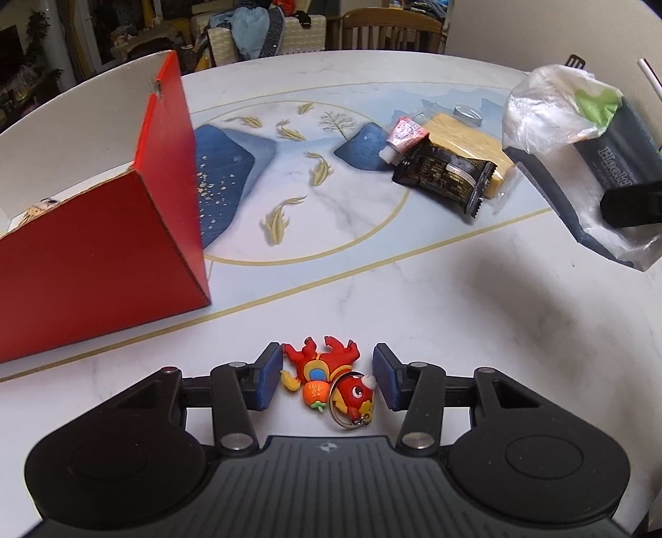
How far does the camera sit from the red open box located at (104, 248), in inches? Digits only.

4.5

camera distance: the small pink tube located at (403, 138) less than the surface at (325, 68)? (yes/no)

Yes

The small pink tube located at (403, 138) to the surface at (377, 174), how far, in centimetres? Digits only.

4.0

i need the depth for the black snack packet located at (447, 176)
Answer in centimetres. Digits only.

23.0

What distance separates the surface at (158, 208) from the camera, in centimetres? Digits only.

11.5

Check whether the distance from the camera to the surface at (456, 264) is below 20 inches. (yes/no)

Yes

